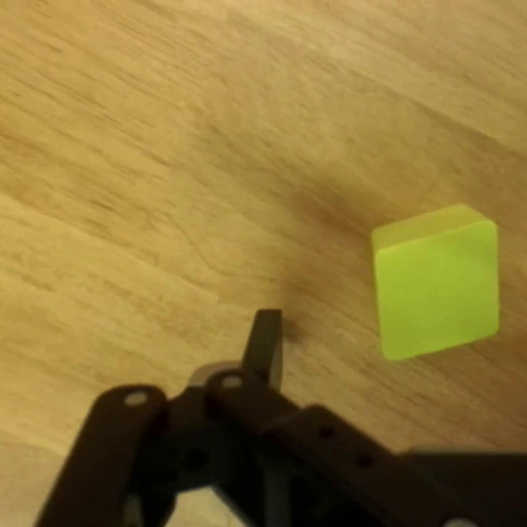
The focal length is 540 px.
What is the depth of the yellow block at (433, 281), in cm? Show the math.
Real size ≈ 2.9 cm
Edges: (374, 286), (498, 276)
Size in pixels = sqrt((498 - 374)^2 + (286 - 276)^2) = 124 px
Depth = focal length * real size / size in pixels = 540 * 2.9 / 124 = 12.6 cm
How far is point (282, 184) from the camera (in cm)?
15.9
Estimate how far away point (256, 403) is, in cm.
10.7
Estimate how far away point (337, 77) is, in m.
0.151
